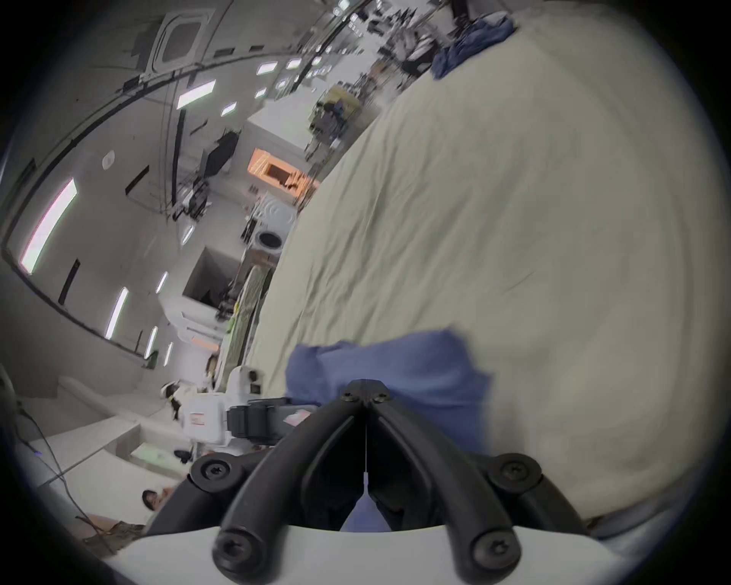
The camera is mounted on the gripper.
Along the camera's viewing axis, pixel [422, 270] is 21 cm out.
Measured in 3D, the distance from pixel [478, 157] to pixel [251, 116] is 846 cm.
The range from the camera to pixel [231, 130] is 518 cm.
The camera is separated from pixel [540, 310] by 11 cm.
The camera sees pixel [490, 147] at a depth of 18 cm.
